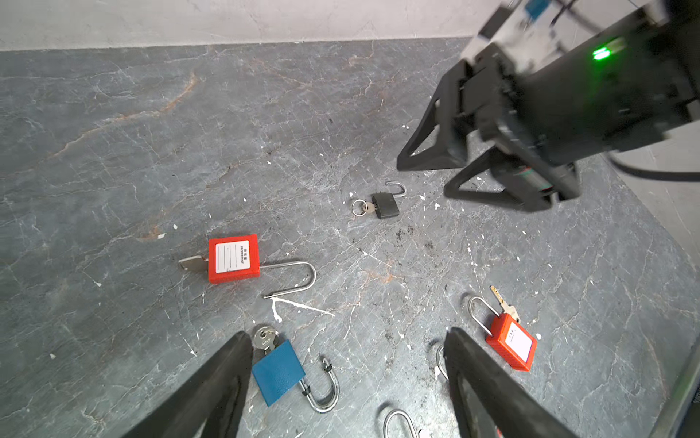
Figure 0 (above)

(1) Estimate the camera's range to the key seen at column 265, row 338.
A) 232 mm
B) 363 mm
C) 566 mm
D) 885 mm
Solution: A) 232 mm
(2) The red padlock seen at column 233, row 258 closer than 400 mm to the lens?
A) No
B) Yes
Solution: B) Yes
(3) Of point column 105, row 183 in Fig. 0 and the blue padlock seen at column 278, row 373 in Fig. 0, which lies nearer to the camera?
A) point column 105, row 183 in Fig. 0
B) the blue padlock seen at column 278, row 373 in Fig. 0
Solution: B) the blue padlock seen at column 278, row 373 in Fig. 0
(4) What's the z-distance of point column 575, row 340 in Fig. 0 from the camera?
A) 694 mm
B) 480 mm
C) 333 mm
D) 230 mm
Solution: C) 333 mm
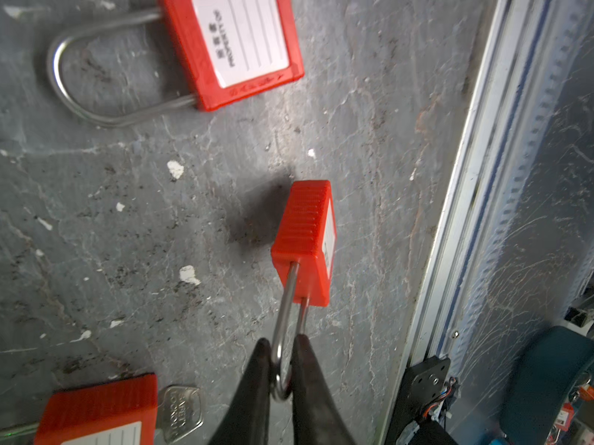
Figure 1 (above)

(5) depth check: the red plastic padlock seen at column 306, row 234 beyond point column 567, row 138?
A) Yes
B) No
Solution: B) No
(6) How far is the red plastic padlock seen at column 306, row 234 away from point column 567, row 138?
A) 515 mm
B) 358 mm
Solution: B) 358 mm
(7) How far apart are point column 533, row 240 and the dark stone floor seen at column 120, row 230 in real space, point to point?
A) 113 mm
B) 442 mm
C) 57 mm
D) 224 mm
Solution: B) 442 mm
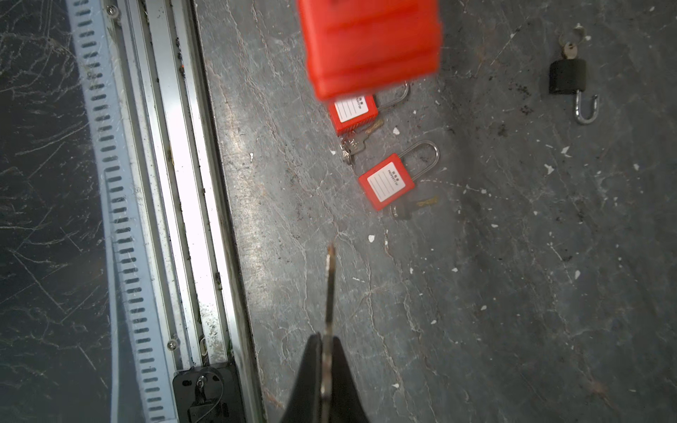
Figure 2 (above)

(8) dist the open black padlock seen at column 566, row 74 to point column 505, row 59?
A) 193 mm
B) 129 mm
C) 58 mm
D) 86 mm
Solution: C) 58 mm
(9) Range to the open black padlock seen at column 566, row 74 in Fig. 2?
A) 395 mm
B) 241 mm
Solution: B) 241 mm
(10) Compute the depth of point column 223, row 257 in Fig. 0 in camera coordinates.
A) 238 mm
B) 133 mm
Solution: A) 238 mm
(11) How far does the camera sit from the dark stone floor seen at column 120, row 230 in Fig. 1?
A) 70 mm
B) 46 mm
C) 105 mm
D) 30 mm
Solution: C) 105 mm
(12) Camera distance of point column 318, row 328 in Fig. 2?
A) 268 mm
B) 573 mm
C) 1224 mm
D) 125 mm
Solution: A) 268 mm
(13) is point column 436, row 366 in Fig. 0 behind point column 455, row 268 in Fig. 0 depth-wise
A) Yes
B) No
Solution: B) No
